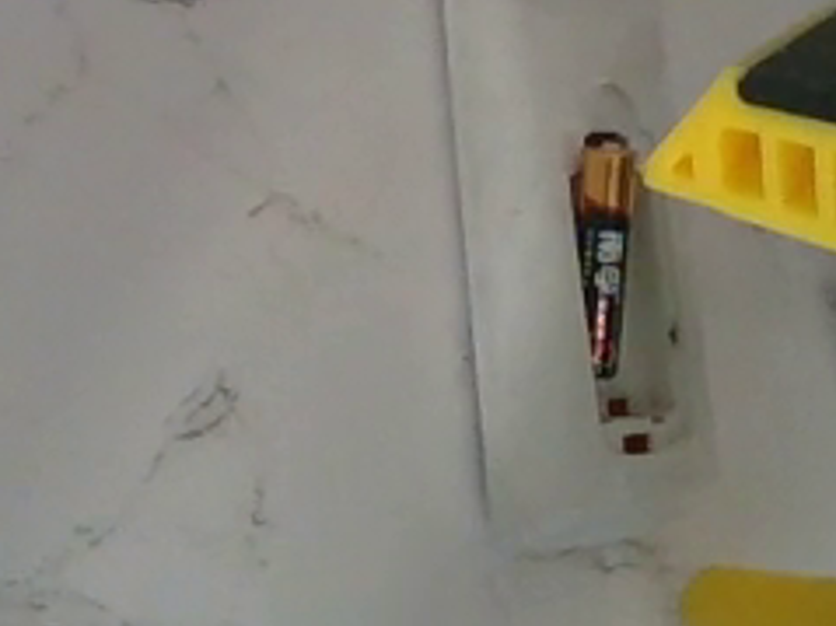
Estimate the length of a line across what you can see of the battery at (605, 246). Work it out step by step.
Physical span ≈ 4.5 cm
Opposite edges: (605, 134), (605, 379)
Span in the image = 379 − 134 = 245 px
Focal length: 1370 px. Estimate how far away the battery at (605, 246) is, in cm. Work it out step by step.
Depth = focal length × physical span ÷ span in the image = 1370 × 4.5 ÷ 245 = 25.2 cm
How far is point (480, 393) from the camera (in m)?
0.259
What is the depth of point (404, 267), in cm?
25.8
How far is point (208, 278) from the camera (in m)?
0.236
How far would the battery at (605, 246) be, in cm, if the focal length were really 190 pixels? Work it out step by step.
Depth = focal length × physical span ÷ span in the image = 190 × 4.5 ÷ 245 = 3.5 cm
